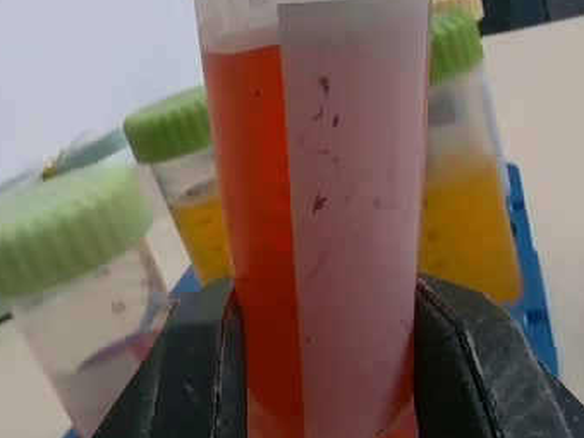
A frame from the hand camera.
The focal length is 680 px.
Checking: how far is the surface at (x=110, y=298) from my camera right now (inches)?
Roughly 4.8 inches.

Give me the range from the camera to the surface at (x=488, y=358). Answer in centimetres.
Around 7.4 centimetres.

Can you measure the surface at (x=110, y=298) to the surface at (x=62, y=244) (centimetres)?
The distance is about 1.4 centimetres.

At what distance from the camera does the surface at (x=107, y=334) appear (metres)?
Depth: 0.123 metres.

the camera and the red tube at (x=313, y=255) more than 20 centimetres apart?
no

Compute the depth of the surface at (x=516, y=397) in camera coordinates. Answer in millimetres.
68 millimetres.

